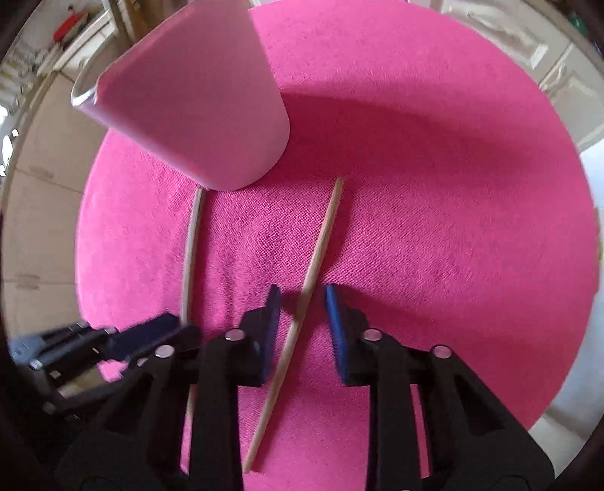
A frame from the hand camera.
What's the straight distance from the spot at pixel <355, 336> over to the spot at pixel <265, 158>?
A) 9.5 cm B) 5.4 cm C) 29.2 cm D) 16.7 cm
A
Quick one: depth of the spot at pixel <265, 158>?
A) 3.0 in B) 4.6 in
B
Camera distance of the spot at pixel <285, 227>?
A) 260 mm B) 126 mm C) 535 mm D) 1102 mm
B
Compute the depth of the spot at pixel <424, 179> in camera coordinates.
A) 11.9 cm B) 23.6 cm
A
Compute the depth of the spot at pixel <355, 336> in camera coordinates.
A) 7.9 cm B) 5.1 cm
A
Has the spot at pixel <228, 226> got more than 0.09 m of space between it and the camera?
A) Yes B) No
A
